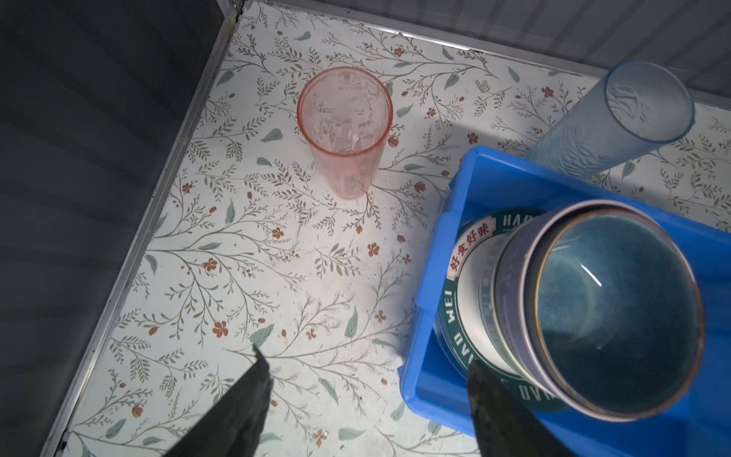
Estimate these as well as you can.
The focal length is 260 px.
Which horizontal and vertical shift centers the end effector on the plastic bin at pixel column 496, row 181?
right by 0.153 m; up by 0.000 m
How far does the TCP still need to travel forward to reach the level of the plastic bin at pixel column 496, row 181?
0.222 m
